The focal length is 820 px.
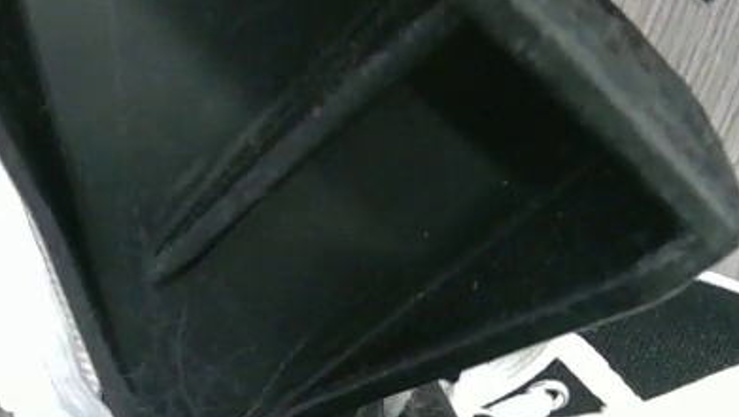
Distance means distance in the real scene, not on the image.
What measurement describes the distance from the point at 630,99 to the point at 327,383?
0.160 ft

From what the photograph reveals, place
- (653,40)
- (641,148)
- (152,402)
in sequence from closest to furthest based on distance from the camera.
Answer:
(641,148) → (152,402) → (653,40)

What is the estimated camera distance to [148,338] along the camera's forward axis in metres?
0.09

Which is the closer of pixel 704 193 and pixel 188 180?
pixel 704 193

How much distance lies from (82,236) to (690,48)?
0.18 meters

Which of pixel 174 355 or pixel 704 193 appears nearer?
pixel 704 193

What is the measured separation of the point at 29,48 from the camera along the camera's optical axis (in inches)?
2.80

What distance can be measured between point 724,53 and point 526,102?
0.18 metres

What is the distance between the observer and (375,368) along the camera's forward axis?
0.270 feet

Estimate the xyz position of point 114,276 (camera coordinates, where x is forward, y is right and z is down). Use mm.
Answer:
(85, -26, 7)

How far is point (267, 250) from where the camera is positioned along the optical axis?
3.03 inches

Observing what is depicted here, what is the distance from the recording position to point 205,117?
0.229 feet

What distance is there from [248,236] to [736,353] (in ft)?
0.37

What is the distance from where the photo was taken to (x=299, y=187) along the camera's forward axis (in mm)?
71

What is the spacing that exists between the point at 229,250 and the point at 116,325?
0.064ft

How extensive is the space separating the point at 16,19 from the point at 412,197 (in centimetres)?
3.6

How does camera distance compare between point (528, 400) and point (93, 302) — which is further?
point (528, 400)

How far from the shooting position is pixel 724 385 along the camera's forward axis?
0.15 meters

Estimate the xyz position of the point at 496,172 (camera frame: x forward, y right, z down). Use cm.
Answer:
(6.6, 1.0, -0.3)

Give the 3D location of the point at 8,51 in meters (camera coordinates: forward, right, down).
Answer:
(0.070, -0.030, -0.013)

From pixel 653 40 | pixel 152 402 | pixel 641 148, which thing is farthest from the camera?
pixel 653 40

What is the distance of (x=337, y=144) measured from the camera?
0.07 meters

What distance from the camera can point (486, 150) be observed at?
0.213 feet
